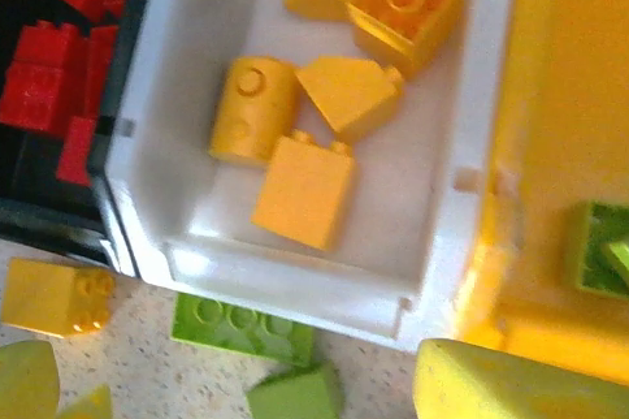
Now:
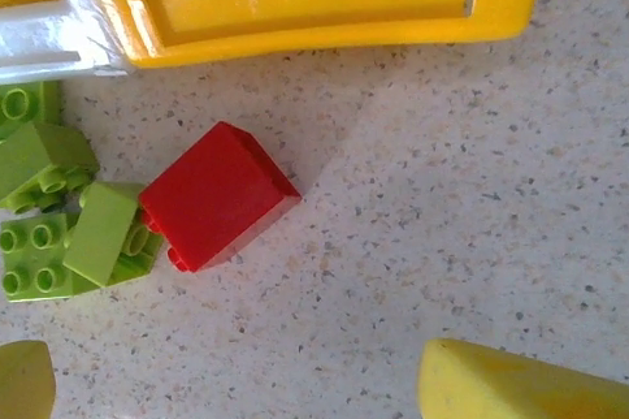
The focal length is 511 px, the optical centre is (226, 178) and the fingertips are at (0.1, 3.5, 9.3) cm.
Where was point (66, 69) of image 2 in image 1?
[371, 338]
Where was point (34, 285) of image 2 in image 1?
out of view
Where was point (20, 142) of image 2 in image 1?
[302, 388]
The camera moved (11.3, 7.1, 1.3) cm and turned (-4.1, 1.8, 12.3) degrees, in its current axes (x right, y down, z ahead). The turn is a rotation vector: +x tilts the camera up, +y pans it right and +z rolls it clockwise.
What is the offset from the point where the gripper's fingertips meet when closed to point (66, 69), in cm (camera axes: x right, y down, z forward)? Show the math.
In image 1: (371, 338)
Lens distortion: small
Corrected for the turn = (371, 338) rotated by (4.1, -1.8, -12.3) degrees = (378, 266)
Shift in x = 378 - 66 = 312 px
Pixels from centre = 378 - 226 = 152 px
Depth = (focal length × move right - pixels from centre × move ahead) / shift = (511 × 11.3 - 152 × 1.3) / 312 = (5774.3 - 197.6) / 312 = 5576.7 / 312 = 17.9 cm
Right of the camera = (x - centre x) × depth / focal length = (66 - 226) × 17.9 / 511 = -5.6 cm
Down from the camera = (y - centre y) × depth / focal length = (69 - 178) × 17.9 / 511 = -3.8 cm
From the fingertips = (right, down, depth) - fingertips = (-5.6, -3.8, 17.9) - (0.1, 3.5, 9.3) = (-5.7, -7.3, 8.6) cm
Would closing now pinch that exact spot? no
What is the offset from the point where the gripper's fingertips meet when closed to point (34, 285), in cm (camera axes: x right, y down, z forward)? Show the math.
In image 1: out of view, so can't triangulate
Depth ≈ 19.2 cm
Right of the camera = (x - centre x) × depth / focal length = (34 - 226) × 19.2 / 511 = -7.2 cm
Down from the camera = (y - centre y) × depth / focal length = (285 - 178) × 19.2 / 511 = 4.0 cm
From the fingertips = (right, down, depth) - fingertips = (-7.2, 4.0, 19.2) - (0.1, 3.5, 9.3) = (-7.3, 0.5, 9.9) cm
Would closing now pinch that exact spot? no
